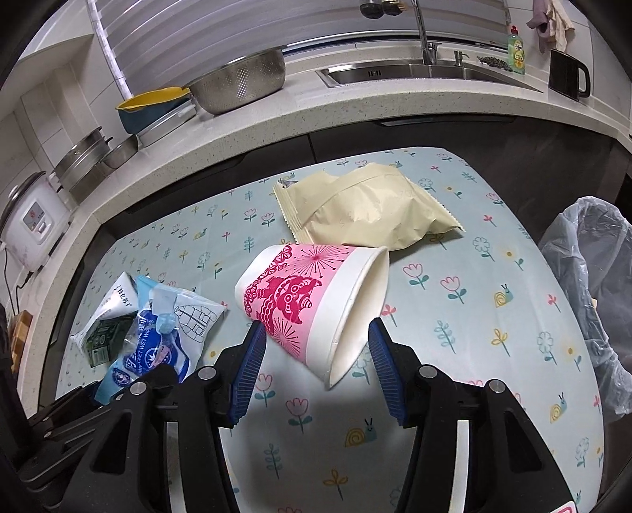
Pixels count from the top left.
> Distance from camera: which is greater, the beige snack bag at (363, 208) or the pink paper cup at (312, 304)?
the beige snack bag
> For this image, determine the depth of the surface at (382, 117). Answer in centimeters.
Its depth is about 31.1 cm.
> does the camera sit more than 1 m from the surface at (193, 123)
No
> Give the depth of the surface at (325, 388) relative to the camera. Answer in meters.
It's roughly 0.139 m from the lens.
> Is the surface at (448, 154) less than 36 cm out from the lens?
Yes
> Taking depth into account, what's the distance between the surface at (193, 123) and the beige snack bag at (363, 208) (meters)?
~0.616 m
